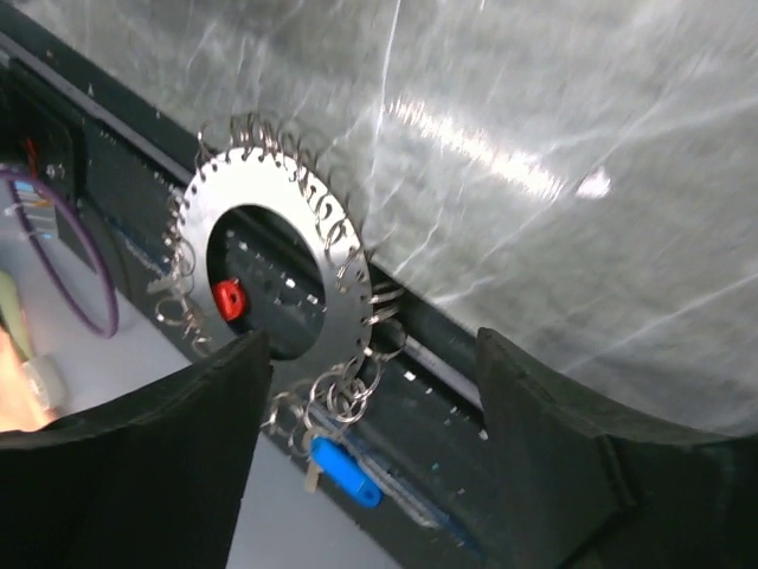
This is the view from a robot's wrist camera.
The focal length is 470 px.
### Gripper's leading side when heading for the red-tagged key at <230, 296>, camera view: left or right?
Left

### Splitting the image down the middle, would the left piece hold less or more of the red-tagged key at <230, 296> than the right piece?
More

